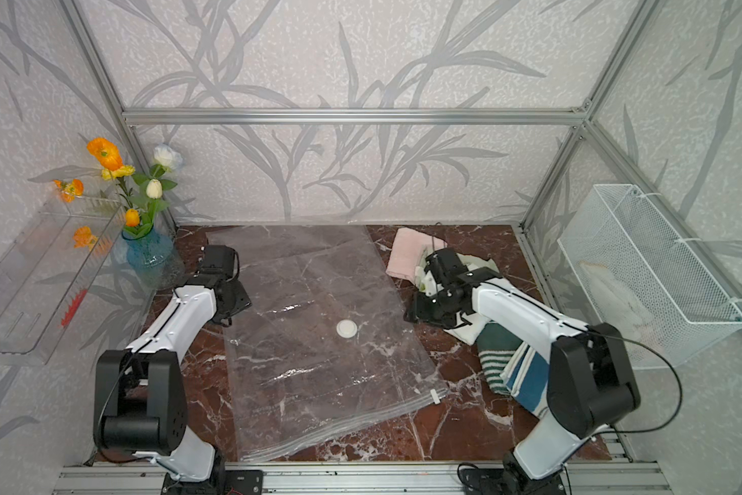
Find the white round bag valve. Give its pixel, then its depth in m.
(346, 328), 0.973 m
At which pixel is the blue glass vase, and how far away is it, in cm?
(153, 257), 98.9 cm
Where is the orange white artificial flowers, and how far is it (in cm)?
(140, 193), 92.9 cm
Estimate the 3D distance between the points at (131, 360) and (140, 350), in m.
0.020
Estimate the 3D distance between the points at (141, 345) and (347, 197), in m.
0.833
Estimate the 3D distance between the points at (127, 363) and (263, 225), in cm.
81.7
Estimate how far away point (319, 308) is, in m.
1.027
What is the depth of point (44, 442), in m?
0.742
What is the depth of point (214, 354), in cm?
94.3
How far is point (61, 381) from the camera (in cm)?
78.2
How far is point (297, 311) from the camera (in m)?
1.017
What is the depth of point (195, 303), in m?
0.594
